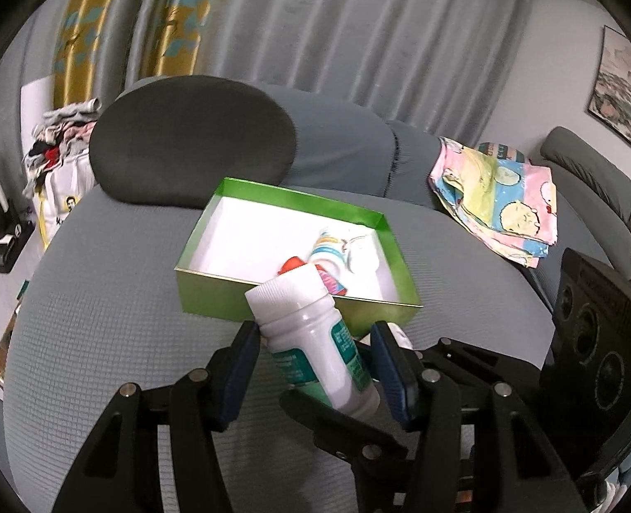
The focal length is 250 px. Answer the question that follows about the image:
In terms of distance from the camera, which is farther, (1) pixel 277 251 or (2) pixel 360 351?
(1) pixel 277 251

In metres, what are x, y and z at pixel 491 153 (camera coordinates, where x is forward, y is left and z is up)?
(0.918, -0.832, 0.492)

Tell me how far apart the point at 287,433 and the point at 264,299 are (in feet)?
0.56

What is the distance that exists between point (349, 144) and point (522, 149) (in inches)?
46.29

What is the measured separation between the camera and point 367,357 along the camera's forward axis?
11.6 centimetres

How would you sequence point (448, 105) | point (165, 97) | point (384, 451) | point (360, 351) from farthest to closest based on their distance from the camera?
1. point (448, 105)
2. point (165, 97)
3. point (360, 351)
4. point (384, 451)

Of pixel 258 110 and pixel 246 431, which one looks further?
pixel 258 110

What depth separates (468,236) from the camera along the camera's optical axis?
27.99 inches

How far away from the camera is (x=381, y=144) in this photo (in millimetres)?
650

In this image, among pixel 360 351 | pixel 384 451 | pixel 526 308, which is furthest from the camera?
pixel 526 308

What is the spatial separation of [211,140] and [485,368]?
0.46 metres

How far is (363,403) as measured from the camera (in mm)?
101

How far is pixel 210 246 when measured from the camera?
34.6 centimetres

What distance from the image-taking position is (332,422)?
86 mm

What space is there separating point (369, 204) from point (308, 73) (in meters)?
0.65

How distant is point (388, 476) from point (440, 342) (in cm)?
9.9

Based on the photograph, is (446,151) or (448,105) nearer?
(446,151)

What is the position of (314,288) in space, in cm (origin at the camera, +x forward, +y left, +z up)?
(11.0, 0.0, -1.4)

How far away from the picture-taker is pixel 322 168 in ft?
2.03

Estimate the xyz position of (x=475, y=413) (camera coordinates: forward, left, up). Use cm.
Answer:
(6.1, -5.4, -5.3)

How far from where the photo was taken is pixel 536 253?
0.63 m

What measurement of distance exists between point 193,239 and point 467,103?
1.54 metres

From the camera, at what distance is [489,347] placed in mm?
354
